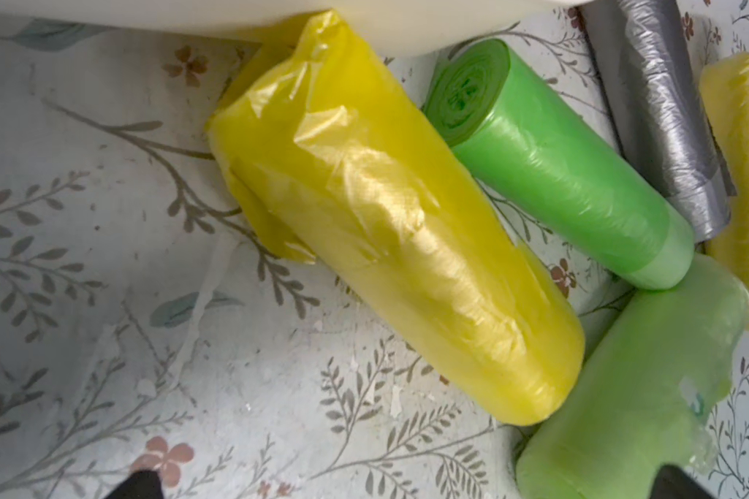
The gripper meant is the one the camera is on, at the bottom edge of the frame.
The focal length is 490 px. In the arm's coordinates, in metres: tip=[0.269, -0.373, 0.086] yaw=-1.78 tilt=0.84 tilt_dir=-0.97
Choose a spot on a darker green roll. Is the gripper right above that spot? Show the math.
Darker green roll: at (522, 140)
Spot straight below the gripper: (267, 415)
Gap right in the picture ≈ 0.072 m
Gap up in the picture ≈ 0.081 m
Picture right, in the arm's axes = (cos(yaw), sin(yaw)) = (cos(-1.78), sin(-1.78)) = (-0.208, -0.978)
Picture up, in the arm's axes = (-sin(yaw), cos(yaw)) = (0.978, -0.208)
Move = gap right × picture right + gap up × picture up = 0.072 × (-0.208, -0.978) + 0.081 × (0.978, -0.208) = (0.064, -0.087) m
Target = tip + move = (0.269, -0.373) + (0.064, -0.087) = (0.333, -0.460) m
Length of the move = √(0.064² + (-0.087)²) = 0.108 m
Lined up (within 0.02 m)? 0.108 ≥ 0.02, so no
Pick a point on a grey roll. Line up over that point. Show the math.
Grey roll: at (633, 16)
Spot straight below the gripper: (267, 415)
Gap right in the picture ≈ 0.155 m
Gap up in the picture ≈ 0.147 m
Picture right, in the arm's axes = (cos(yaw), sin(yaw)) = (cos(-1.78), sin(-1.78)) = (-0.208, -0.978)
Picture up, in the arm's axes = (-sin(yaw), cos(yaw)) = (0.978, -0.208)
Move = gap right × picture right + gap up × picture up = 0.155 × (-0.208, -0.978) + 0.147 × (0.978, -0.208) = (0.112, -0.182) m
Target = tip + move = (0.269, -0.373) + (0.112, -0.182) = (0.381, -0.555) m
Length of the move = √(0.112² + (-0.182)²) = 0.214 m
Lined up already (within 0.02 m)? 0.214 ≥ 0.02, so no
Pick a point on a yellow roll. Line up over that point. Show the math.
Yellow roll: at (746, 85)
Spot straight below the gripper: (267, 415)
Gap right in the picture ≈ 0.277 m
Gap up in the picture ≈ 0.142 m
Picture right, in the arm's axes = (cos(yaw), sin(yaw)) = (cos(-1.78), sin(-1.78)) = (-0.208, -0.978)
Picture up, in the arm's axes = (-sin(yaw), cos(yaw)) = (0.978, -0.208)
Move = gap right × picture right + gap up × picture up = 0.277 × (-0.208, -0.978) + 0.142 × (0.978, -0.208) = (0.081, -0.300) m
Target = tip + move = (0.269, -0.373) + (0.081, -0.300) = (0.350, -0.673) m
Length of the move = √(0.081² + (-0.300)²) = 0.311 m
Lined up already (within 0.02 m)? 0.311 ≥ 0.02, so no
